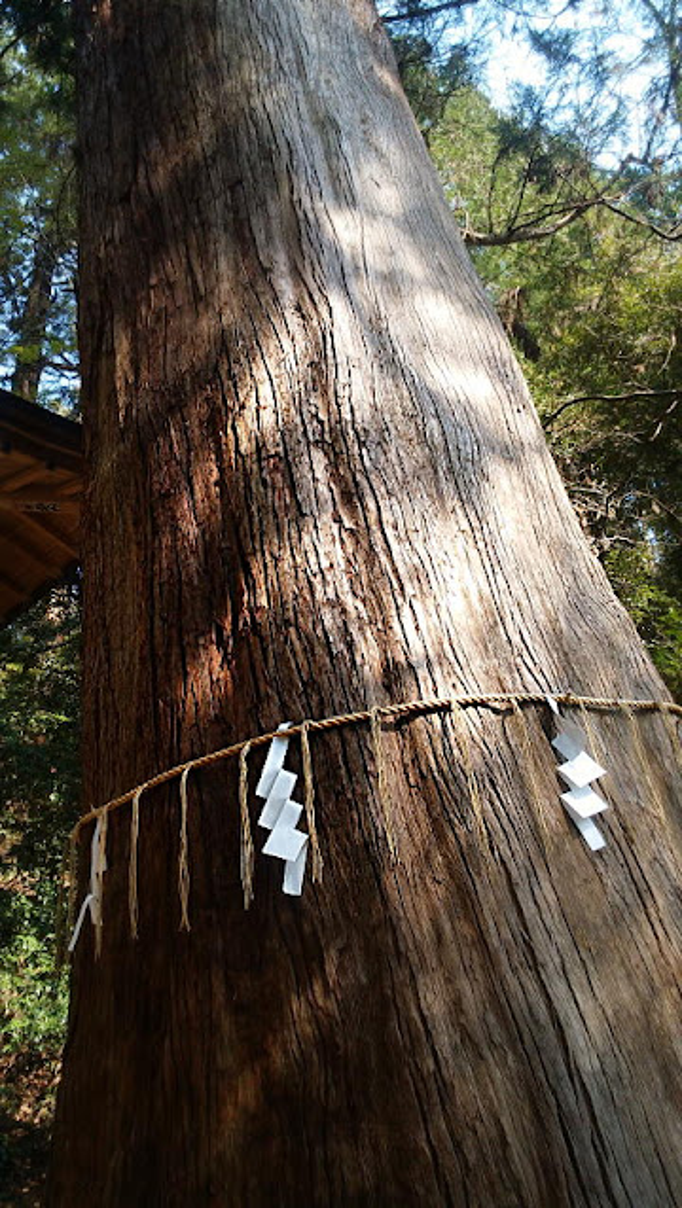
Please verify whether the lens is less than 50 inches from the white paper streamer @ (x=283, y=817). no
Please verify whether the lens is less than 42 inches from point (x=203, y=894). no
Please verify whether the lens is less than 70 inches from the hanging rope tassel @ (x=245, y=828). no
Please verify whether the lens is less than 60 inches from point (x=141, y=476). no
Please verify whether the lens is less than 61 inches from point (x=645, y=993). no
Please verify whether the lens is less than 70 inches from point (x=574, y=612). no
